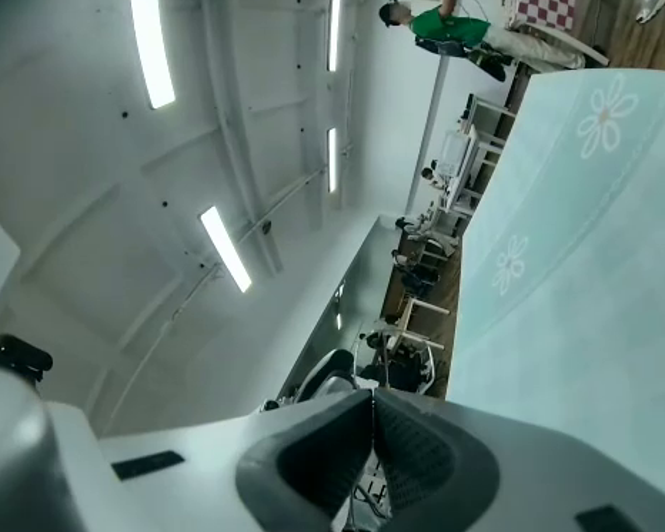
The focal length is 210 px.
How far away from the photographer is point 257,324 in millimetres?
3512

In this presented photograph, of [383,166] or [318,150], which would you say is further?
[383,166]

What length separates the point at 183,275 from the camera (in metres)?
2.718

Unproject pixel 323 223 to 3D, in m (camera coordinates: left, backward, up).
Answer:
(0.217, -4.856, 0.958)

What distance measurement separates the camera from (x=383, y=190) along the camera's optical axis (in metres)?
4.738

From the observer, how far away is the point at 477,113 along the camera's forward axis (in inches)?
109.02

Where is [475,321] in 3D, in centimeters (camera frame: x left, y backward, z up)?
(-39.2, -49.7, -15.0)

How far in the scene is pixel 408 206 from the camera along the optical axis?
478.4 cm

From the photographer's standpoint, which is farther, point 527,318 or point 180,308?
point 180,308

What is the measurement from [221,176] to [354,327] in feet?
12.763

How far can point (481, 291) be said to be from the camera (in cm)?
53.2

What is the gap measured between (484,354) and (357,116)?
468.9 centimetres

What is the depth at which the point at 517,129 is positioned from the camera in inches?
20.66

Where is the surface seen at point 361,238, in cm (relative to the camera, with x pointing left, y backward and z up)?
(-64.3, -479.4, 61.4)

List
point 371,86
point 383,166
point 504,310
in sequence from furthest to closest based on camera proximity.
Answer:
point 383,166, point 371,86, point 504,310

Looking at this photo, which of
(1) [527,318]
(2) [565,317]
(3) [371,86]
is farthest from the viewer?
(3) [371,86]

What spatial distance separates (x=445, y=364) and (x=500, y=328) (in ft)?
8.549

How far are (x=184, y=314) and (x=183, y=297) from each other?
0.235 meters

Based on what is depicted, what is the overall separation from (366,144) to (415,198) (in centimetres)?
161.3

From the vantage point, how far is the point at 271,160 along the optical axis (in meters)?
3.293

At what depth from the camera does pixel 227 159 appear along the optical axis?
2.746 m

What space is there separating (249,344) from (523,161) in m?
3.762

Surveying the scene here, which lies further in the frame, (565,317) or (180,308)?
(180,308)
